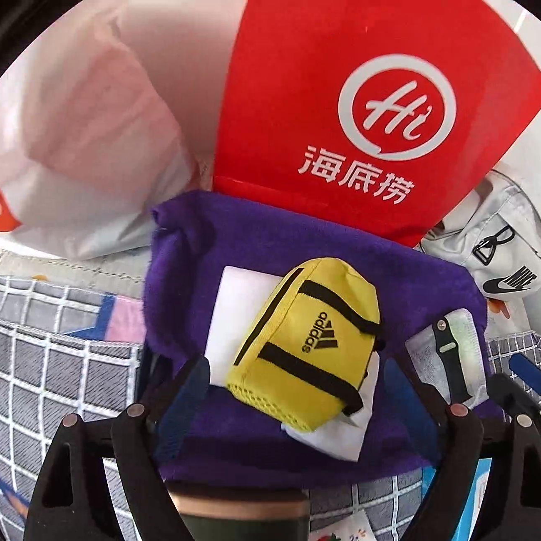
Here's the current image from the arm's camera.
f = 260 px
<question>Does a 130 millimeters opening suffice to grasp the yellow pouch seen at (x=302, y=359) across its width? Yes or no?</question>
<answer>yes</answer>
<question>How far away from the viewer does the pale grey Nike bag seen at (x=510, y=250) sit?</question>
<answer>244 millimeters</answer>
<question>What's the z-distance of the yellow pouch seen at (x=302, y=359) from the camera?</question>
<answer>134 millimeters</answer>
